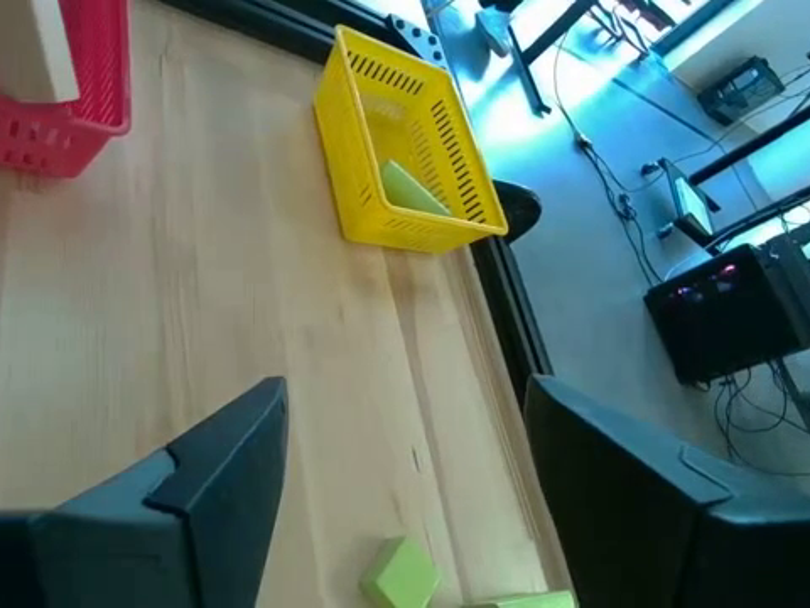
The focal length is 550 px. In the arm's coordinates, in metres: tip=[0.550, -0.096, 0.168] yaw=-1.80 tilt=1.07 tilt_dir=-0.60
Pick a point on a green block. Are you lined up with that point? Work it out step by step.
Green block: pixel (412, 186)
Going straight down, the gripper lands at: (164, 540)
Gap right in the image ≈ 0.115 m
Gap up in the image ≈ 0.239 m
Image right, in the arm's axes = (cos(yaw), sin(yaw)) = (cos(-1.80), sin(-1.80)) = (-0.227, -0.974)
Image up, in the arm's axes = (-sin(yaw), cos(yaw)) = (0.974, -0.227)
Move = gap right × image right + gap up × image up = 0.115 × (-0.227, -0.974) + 0.239 × (0.974, -0.227) = (0.207, -0.166) m
Goal = tip + move = (0.550, -0.096) + (0.207, -0.166) = (0.757, -0.262) m
Length of the move = √(0.207² + (-0.166)²) = 0.265 m
Lined up (within 0.02 m)? 0.265 ≥ 0.02, so no
